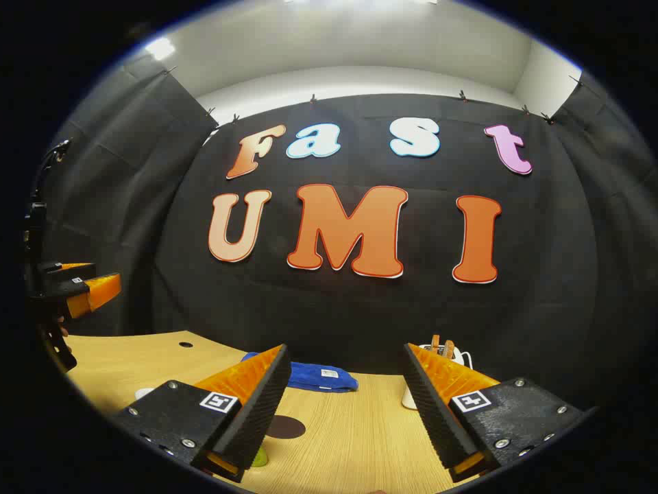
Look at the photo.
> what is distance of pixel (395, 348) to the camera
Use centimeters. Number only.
51
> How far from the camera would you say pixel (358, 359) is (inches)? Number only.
21
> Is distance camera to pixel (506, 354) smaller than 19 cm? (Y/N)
N
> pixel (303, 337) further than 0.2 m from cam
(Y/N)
Y
